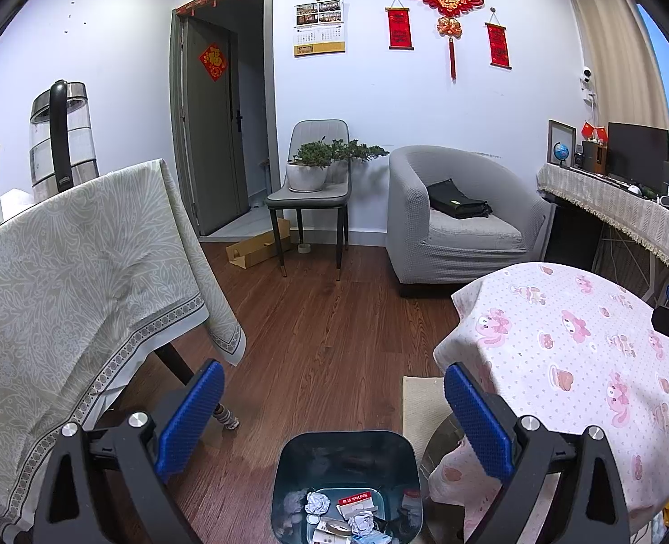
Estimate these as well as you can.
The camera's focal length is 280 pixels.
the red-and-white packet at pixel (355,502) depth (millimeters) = 456
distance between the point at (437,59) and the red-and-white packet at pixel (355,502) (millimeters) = 2004
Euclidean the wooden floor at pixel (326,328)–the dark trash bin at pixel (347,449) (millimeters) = 670
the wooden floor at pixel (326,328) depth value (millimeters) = 1101
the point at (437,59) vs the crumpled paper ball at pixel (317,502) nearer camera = crumpled paper ball at pixel (317,502)
